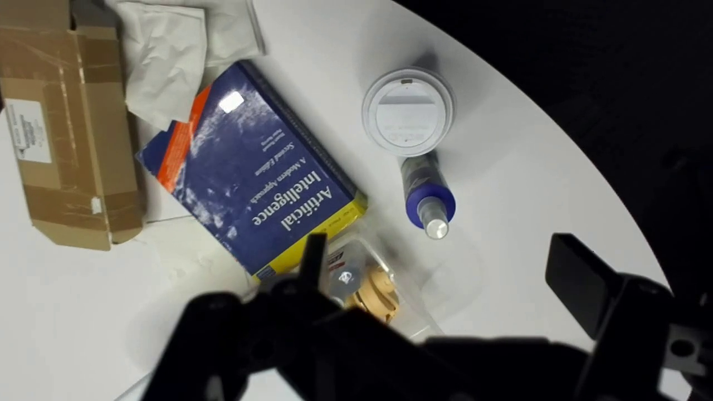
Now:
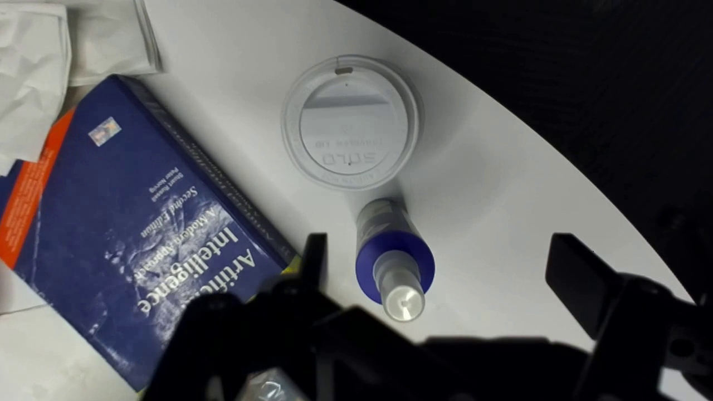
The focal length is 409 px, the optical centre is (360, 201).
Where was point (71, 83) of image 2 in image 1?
[206, 65]
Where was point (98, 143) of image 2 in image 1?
[227, 111]
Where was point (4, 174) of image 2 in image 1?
[165, 129]
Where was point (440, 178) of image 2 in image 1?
[463, 139]
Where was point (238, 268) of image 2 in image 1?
[320, 199]
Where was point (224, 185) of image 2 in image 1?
[310, 141]
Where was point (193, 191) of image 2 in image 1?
[291, 146]
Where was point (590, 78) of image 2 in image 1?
[619, 22]
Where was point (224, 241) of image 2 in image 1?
[311, 180]
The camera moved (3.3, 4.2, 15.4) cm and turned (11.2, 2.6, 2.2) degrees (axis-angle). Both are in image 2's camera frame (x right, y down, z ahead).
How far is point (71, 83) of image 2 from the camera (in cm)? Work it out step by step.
In image 1: (206, 65)
Lens distortion: small
With the camera's turn undone = (206, 65) rotated by (-11.2, -2.6, -2.2) degrees = (188, 154)
Disparity in x = 188 - 71 = 117 px
Pixels from centre = 188 - 360 = -172 px
Depth = (focal length × move right - pixels from centre × move ahead) / disparity = (409 × 3.3 - (-172) × 15.4) / 117 = (1349.7 - (-2648.8)) / 117 = 3998.5 / 117 = 34.2 cm
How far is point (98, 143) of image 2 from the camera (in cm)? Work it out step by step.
In image 1: (227, 111)
Lens distortion: small
With the camera's turn undone = (227, 111) rotated by (-11.2, -2.6, -2.2) degrees = (208, 197)
Disparity in x = 208 - 98 = 110 px
Pixels from centre = 208 - 360 = -152 px
Depth = (focal length × move right - pixels from centre × move ahead) / disparity = (409 × 3.3 - (-152) × 15.4) / 110 = (1349.7 - (-2340.8)) / 110 = 3690.5 / 110 = 33.5 cm
